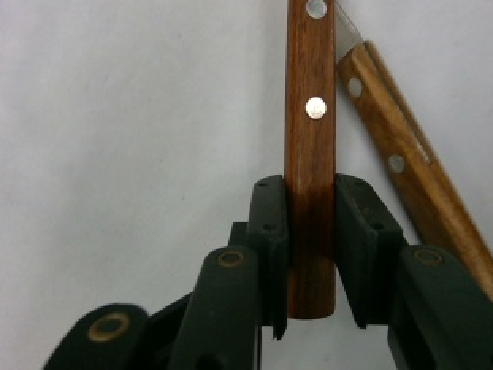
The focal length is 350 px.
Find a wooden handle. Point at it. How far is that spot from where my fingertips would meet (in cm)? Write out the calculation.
Where the fingertips would meet: pixel (309, 202), depth ~ 11.4 cm
Wooden handle: pixel (444, 226), depth ~ 10.9 cm
Ahead = object depth - fingertip depth = 10.9 - 11.4 = -0.5 cm
Right of the fingertips ~ 4.2 cm
Down from the fingertips ~ 0.7 cm
Total distance = sqrt(ahead**2 + right**2 + down**2) = sqrt((-0.5)**2 + 4.2**2 + 0.7**2) = 4.3 cm
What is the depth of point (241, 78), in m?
0.121
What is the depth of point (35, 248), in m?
0.125
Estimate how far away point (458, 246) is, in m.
0.108
